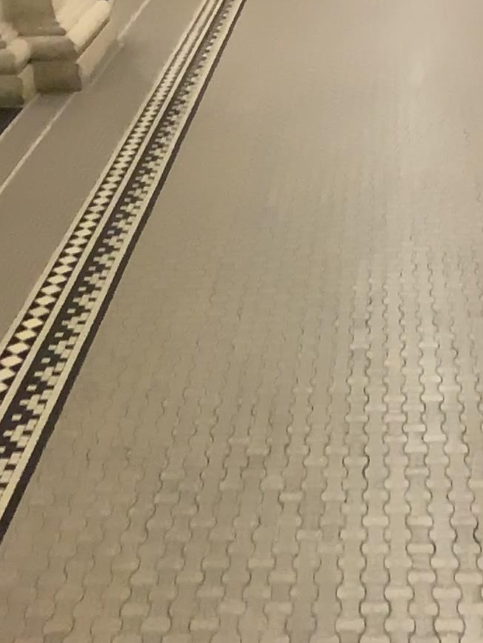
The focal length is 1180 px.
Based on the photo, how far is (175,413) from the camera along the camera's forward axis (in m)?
2.50

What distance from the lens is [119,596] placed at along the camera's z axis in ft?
6.50

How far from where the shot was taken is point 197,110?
14.5ft

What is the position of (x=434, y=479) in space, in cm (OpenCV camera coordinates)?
(37, 30, 221)

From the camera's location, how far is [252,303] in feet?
9.68

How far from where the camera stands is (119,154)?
4.05 m

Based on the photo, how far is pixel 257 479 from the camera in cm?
226

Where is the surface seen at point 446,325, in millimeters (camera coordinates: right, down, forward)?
(485, 9, 2769)

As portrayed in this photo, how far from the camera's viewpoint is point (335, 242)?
3.26 meters

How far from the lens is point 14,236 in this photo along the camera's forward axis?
11.3 ft

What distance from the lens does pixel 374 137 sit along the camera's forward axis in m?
4.03
